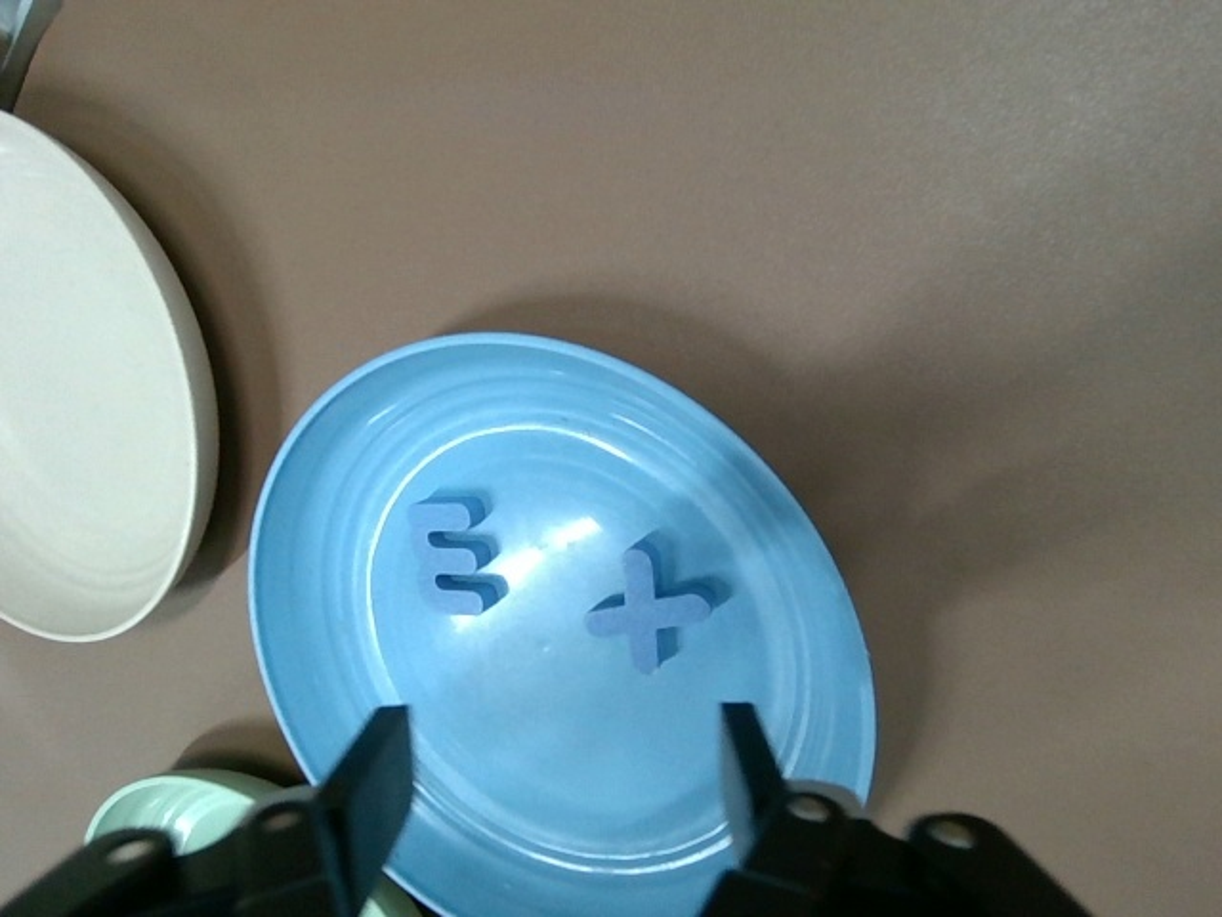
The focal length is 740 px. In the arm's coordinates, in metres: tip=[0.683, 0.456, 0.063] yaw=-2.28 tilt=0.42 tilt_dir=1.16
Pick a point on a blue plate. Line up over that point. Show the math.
Blue plate: at (327, 497)
Going straight down, the gripper lands at: (643, 637)
Offset right in the image ≈ -0.107 m
Offset up in the image ≈ 0.031 m
Image right, in the arm's axes = (cos(yaw), sin(yaw)) = (cos(-2.28), sin(-2.28)) = (-0.651, -0.759)
Image up, in the arm's axes = (-sin(yaw), cos(yaw)) = (0.759, -0.651)
Move = offset right * image right + offset up * image up = -0.107 * (-0.651, -0.759) + 0.031 * (0.759, -0.651) = (0.093, 0.061) m
Goal = tip + move = (0.683, 0.456) + (0.093, 0.061) = (0.776, 0.517) m
Distance to move = sqrt(0.093^2 + 0.061^2) = 0.111 m
Lined up before the move (within 0.02 m)? 0.111 >= 0.02, so no
